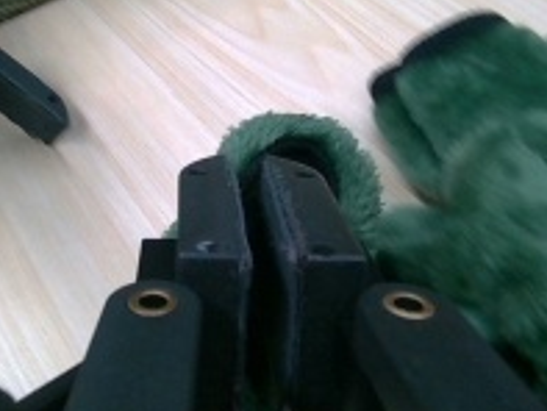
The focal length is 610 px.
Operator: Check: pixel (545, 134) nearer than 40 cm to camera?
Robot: yes
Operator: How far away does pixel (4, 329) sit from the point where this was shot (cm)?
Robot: 18 cm
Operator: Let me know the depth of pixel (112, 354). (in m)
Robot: 0.06 m
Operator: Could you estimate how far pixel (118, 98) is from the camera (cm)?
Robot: 24 cm
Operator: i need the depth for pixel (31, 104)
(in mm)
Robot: 209 mm
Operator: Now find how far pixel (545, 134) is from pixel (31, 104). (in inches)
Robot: 7 in
